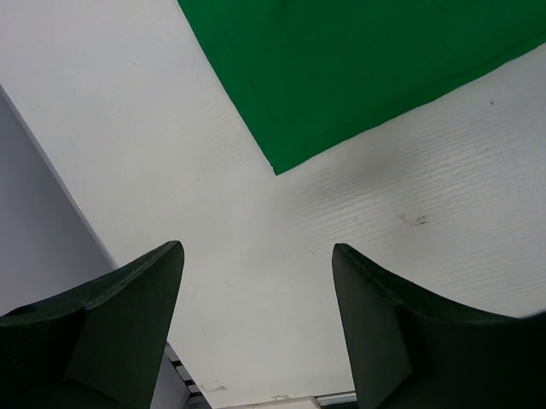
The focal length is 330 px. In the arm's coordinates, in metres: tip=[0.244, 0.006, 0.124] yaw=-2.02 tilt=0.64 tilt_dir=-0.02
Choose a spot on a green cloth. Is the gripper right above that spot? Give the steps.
Green cloth: at (313, 72)
Spot straight below the gripper: (306, 189)
Gap right in the image ≈ 0.003 m
Gap up in the image ≈ 0.080 m
Image right, in the arm's axes = (cos(yaw), sin(yaw)) = (cos(-2.02), sin(-2.02)) = (-0.434, -0.901)
Image up, in the arm's axes = (-sin(yaw), cos(yaw)) = (0.901, -0.434)
Move = gap right * image right + gap up * image up = 0.003 * (-0.434, -0.901) + 0.080 * (0.901, -0.434) = (0.071, -0.037) m
New position = tip + move = (0.244, 0.006) + (0.071, -0.037) = (0.315, -0.031) m
Length of the move = sqrt(0.071^2 + (-0.037)^2) = 0.080 m
Lined up (within 0.02 m)? 0.080 >= 0.02, so no
